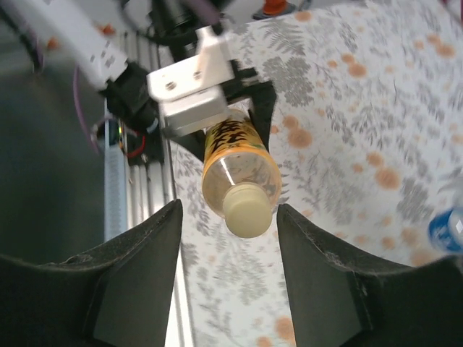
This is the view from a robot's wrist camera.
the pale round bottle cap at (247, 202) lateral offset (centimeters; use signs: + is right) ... 1
